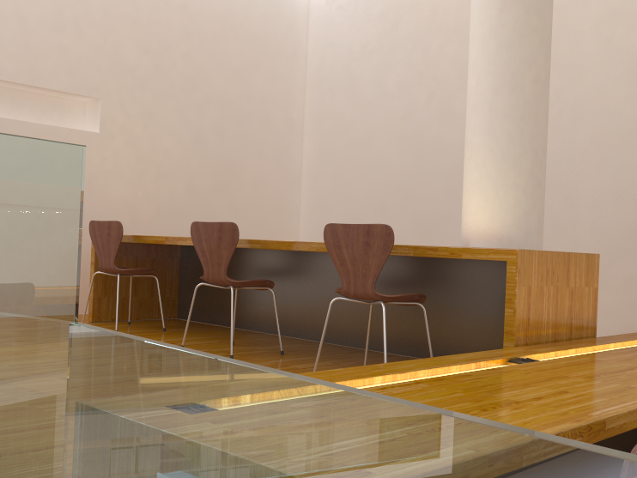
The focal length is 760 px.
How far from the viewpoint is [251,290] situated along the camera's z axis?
5.12 meters

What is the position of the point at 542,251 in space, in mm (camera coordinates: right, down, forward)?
(911, 53, 3160)

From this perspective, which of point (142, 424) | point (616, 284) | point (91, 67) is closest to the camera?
point (142, 424)

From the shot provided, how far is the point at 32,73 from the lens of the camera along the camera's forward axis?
17.4 feet

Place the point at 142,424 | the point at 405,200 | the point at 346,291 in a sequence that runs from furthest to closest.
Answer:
the point at 405,200 > the point at 346,291 > the point at 142,424

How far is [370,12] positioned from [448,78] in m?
1.10

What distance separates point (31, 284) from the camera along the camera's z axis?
1.51 metres

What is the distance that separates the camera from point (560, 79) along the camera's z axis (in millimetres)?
5629

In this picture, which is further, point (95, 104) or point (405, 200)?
point (405, 200)

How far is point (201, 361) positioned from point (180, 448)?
16 centimetres

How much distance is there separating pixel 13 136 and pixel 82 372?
19.3 inches

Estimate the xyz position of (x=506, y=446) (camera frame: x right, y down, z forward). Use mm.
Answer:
(196, 216, 803)

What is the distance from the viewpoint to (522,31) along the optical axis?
3.99 m

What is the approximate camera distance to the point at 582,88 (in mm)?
5516

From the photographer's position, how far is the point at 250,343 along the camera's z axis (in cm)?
445

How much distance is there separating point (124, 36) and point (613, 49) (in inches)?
141

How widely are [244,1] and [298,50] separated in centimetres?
77

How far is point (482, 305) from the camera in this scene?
3.94 m

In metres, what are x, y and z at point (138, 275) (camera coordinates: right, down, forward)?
(-1.17, 0.24, 4.89)

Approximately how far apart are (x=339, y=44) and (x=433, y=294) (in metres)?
3.66

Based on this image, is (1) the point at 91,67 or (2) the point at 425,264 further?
(1) the point at 91,67

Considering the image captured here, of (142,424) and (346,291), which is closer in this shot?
(142,424)

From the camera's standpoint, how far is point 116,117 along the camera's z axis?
583 centimetres
